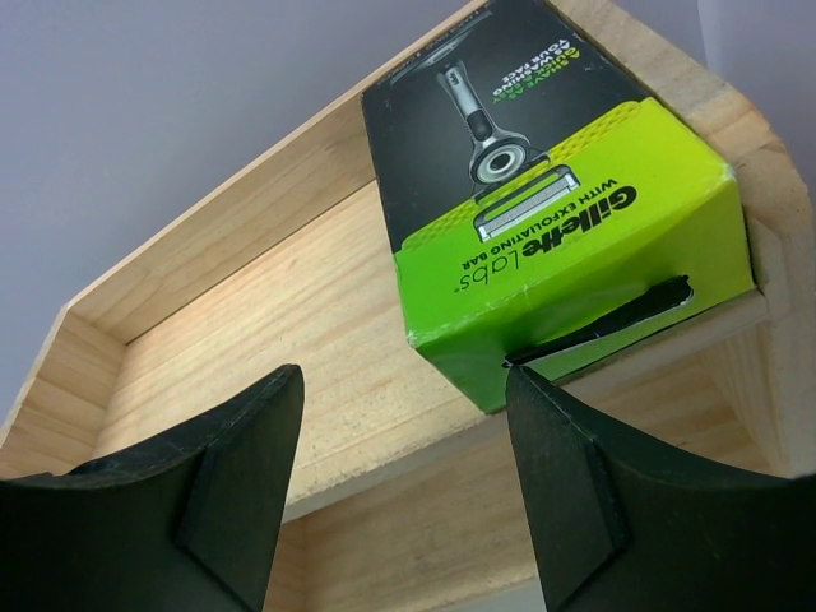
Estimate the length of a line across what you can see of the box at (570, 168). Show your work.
Real size ≈ 9.7 cm
Endpoints: (394, 253), (676, 118)
Apparent size = √((676 − 394)² + (253 − 118)²) = 313 px
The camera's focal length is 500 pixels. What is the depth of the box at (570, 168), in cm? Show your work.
Depth = focal length × real size ÷ apparent size = 500 × 9.7 ÷ 313 = 15.5 cm
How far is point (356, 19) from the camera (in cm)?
32.0
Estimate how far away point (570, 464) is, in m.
0.090
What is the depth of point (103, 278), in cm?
34.8
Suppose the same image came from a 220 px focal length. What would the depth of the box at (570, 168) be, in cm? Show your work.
Depth = focal length × real size ÷ apparent size = 220 × 9.7 ÷ 313 = 6.8 cm
